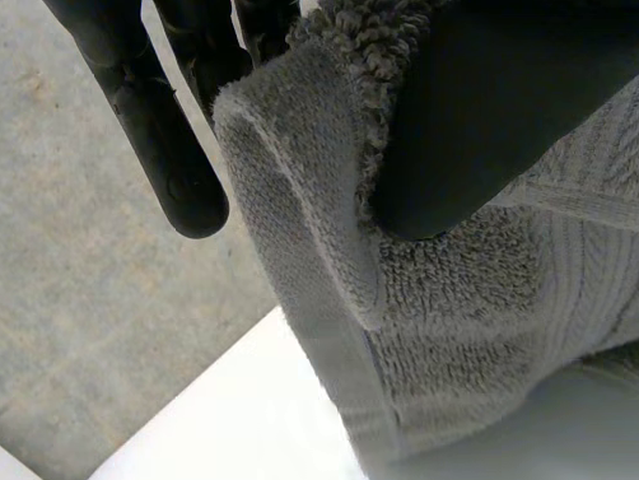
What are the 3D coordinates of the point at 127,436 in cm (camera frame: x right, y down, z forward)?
(-25.2, 25.8, 67.6)

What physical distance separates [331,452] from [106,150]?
0.462m

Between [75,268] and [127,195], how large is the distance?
0.361ft

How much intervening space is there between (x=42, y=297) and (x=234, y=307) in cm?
23.6

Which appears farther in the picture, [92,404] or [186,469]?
[92,404]

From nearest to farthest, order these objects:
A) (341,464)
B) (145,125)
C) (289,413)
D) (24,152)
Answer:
(145,125) < (341,464) < (289,413) < (24,152)

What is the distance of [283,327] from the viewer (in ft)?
2.065

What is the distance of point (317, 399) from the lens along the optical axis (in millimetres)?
434

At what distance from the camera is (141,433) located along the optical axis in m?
0.663

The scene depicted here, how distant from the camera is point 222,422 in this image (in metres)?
0.527

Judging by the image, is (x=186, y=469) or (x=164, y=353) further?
(x=164, y=353)

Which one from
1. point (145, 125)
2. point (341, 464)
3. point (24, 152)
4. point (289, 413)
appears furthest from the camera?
point (24, 152)

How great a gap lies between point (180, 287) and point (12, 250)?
0.659 feet

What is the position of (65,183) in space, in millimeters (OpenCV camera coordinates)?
(-310, -69, 618)

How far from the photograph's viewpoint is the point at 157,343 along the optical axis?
67.3 cm

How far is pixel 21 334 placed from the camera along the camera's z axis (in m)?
0.627

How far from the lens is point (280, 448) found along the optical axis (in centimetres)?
41.2

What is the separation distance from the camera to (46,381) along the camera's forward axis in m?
0.642

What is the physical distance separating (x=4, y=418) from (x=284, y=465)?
438 mm

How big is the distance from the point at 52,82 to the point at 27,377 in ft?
1.192

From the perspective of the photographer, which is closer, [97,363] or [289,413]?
[289,413]

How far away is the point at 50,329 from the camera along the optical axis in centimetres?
63.6

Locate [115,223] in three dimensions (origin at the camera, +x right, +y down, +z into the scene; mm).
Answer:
(-258, -21, 640)
